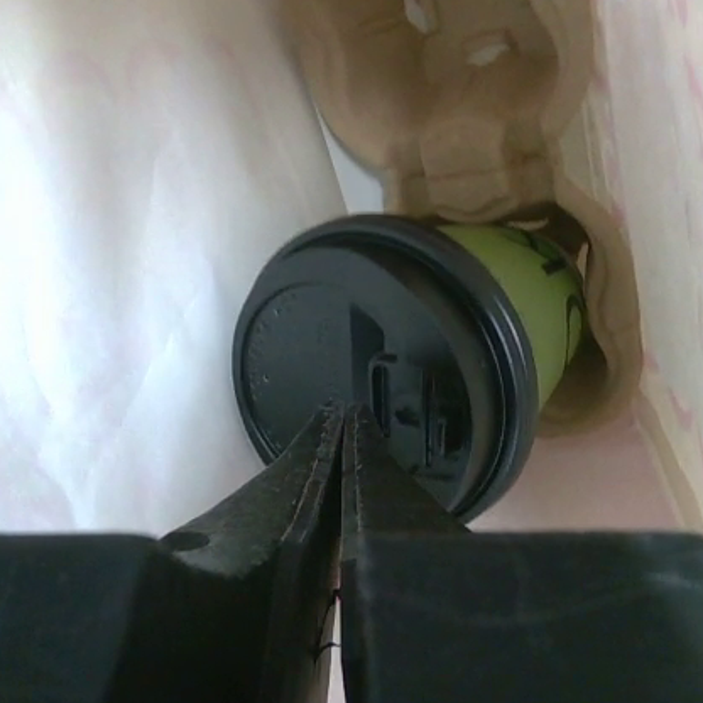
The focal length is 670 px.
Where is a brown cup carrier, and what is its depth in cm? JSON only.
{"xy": [445, 44], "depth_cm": 24.9}
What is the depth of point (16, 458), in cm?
27.4
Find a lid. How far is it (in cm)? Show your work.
Position in the image: (374, 311)
Endpoints: (242, 314), (536, 398)
Apparent span = √((536 - 242)² + (398 - 314)²) = 306 px
Physical span ≈ 8.0 cm
Distance = focal length · physical span / apparent span = 670 · 8.0 / 306 = 17.5 cm
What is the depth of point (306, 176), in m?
0.285
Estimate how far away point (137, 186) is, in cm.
26.3
